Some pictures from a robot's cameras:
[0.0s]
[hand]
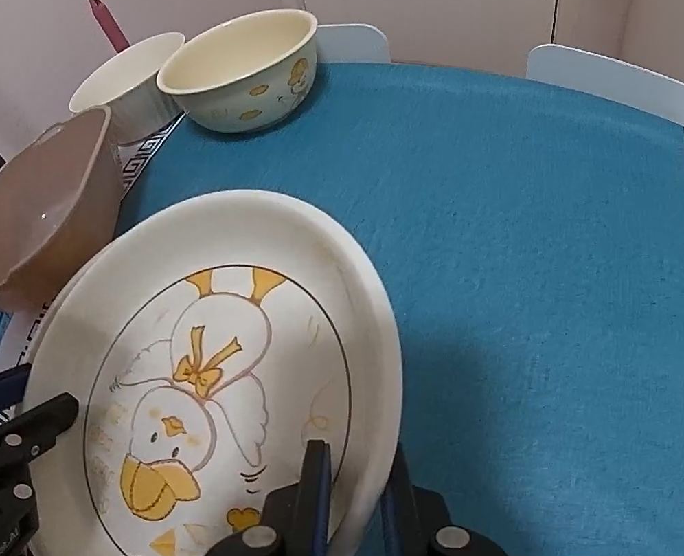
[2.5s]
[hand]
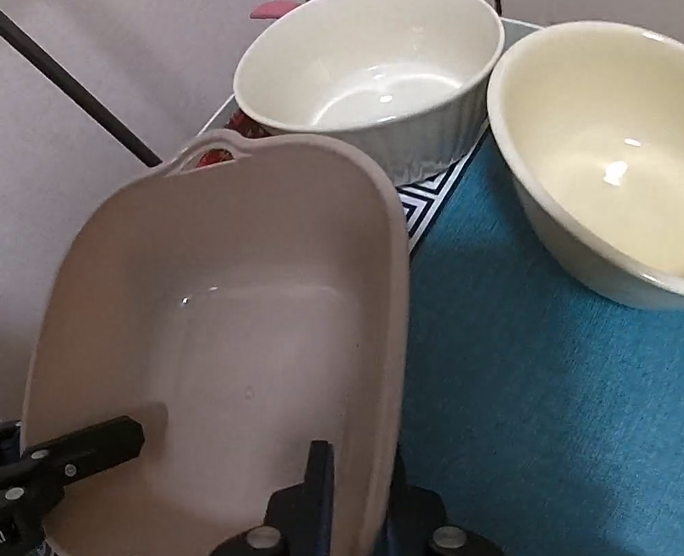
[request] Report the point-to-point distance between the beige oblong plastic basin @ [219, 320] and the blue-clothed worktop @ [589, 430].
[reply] As the crow flies, the beige oblong plastic basin @ [219, 320] to the blue-clothed worktop @ [589, 430] is 16.3 centimetres.
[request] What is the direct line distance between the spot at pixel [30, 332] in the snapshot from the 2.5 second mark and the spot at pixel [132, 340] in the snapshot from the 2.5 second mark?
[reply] The distance of the spot at pixel [30, 332] in the snapshot from the 2.5 second mark from the spot at pixel [132, 340] in the snapshot from the 2.5 second mark is about 46.8 centimetres.
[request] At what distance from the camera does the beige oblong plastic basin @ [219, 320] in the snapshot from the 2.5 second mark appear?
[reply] Relative to the camera, the beige oblong plastic basin @ [219, 320] in the snapshot from the 2.5 second mark sits at a depth of 18.8 centimetres.
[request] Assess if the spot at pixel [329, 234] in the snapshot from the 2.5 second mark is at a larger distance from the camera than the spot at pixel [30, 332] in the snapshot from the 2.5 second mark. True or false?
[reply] false
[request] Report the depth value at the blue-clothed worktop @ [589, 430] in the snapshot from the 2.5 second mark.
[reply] Along the camera's viewing axis, the blue-clothed worktop @ [589, 430] in the snapshot from the 2.5 second mark is 12.9 centimetres out.
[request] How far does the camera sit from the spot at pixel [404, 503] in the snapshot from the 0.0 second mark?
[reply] The spot at pixel [404, 503] in the snapshot from the 0.0 second mark lies at roughly 8.0 centimetres from the camera.
